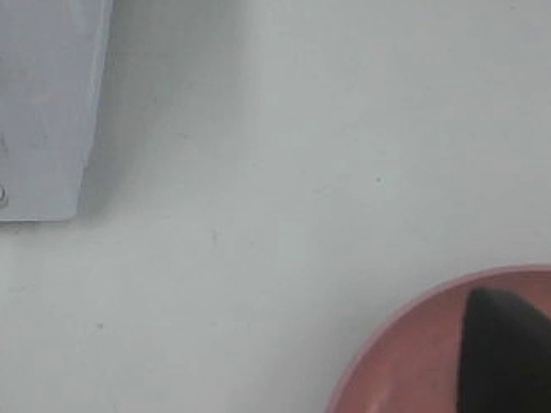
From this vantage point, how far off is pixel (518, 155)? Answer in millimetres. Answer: ~439 millimetres
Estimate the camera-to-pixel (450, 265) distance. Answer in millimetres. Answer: ~404 millimetres
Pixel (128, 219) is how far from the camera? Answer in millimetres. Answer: ~416 millimetres
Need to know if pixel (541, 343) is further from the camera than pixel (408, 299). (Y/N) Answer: N
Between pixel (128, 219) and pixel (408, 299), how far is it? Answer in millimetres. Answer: ~139 millimetres
